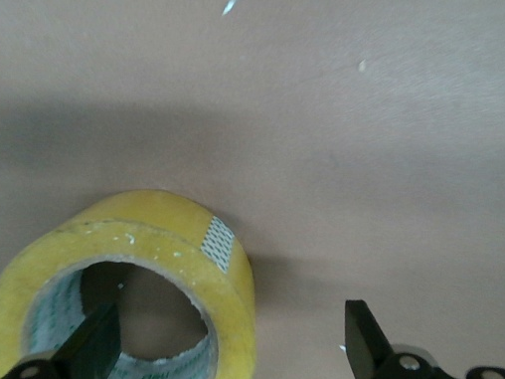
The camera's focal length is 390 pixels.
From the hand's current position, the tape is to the left.
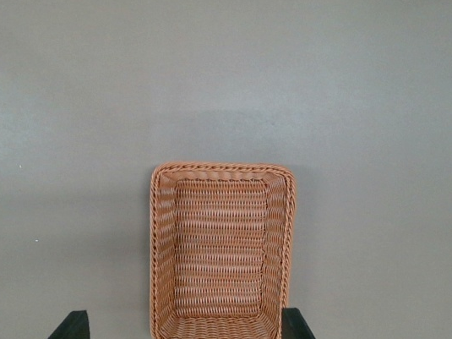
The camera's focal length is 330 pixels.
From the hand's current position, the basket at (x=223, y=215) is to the right.
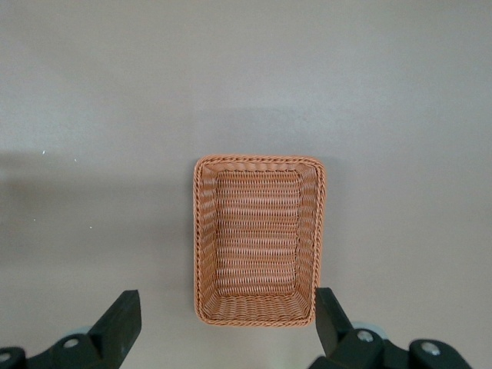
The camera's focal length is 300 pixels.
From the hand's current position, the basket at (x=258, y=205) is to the right.
